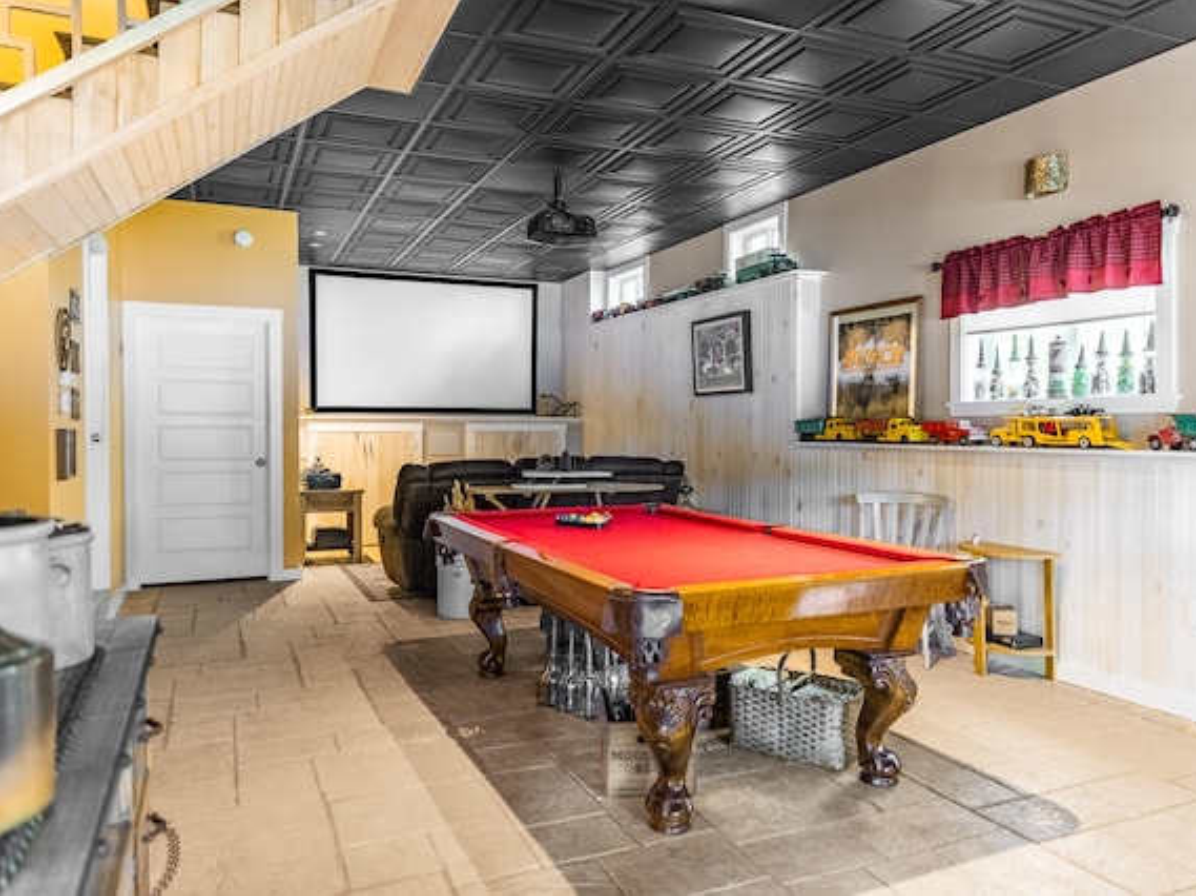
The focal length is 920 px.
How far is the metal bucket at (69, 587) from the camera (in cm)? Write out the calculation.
Edges: (69, 521), (74, 667)
True size ≈ 17.8 cm
Size in the image = √((74 − 69)² + (667 − 521)²) = 146 px
Depth = focal length × true size ÷ size in the image = 920 × 17.8 ÷ 146 = 112.2 cm
